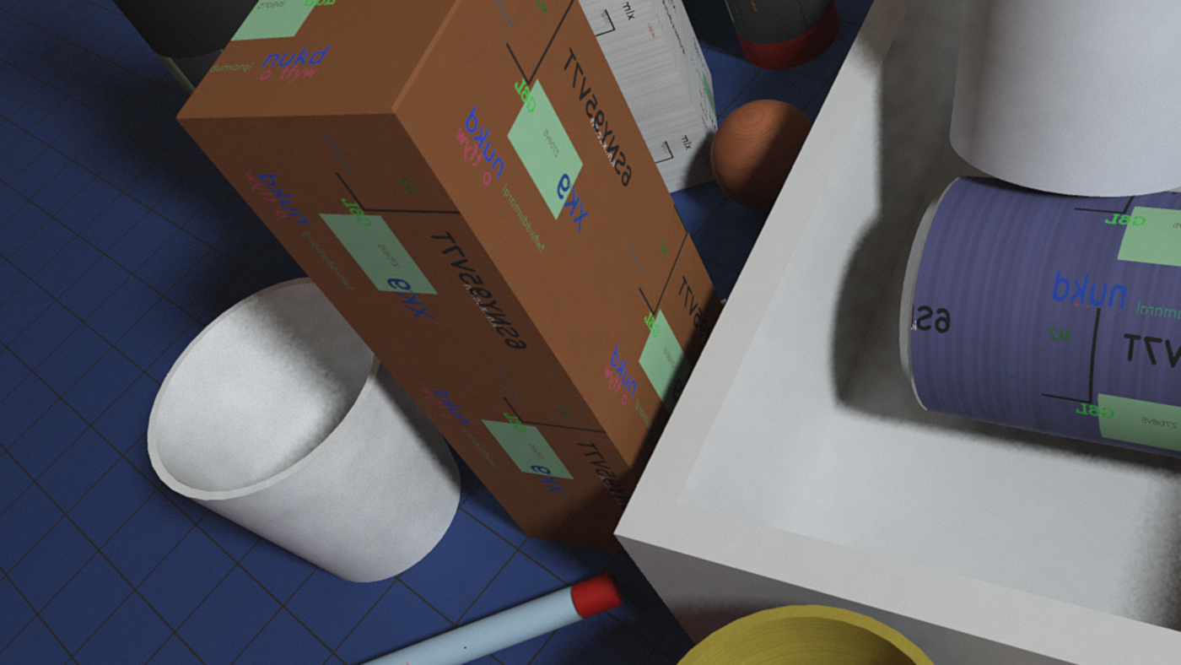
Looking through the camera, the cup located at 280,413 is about 18.3 inches away.
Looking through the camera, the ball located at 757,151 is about 18.1 inches away.
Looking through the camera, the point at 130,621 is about 19.1 inches away.
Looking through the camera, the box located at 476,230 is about 11.2 inches away.
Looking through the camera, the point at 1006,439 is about 15.3 inches away.
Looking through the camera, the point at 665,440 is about 13.7 inches away.
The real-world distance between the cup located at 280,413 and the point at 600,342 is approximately 6.9 inches.
